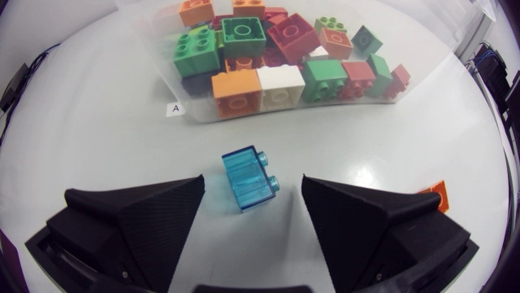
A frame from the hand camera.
**Question:** Horizontally in the photo, is the path from the container at (280, 88) to the small label to the right or to the left?
**Answer:** Left

**Question:** in the picture, is the blue brick at (247, 179) down or up relative to the container at (280, 88)?
**Answer:** Down

**Question:** Thinking about the small label, would the blue brick at (247, 179) need to go farther away from the camera or closer to the camera to end up in the same spot?
**Answer:** Farther

**Question:** Is the blue brick at (247, 179) broader than 30 millimetres? Write 1 for yes and 0 for no.
**Answer:** 0

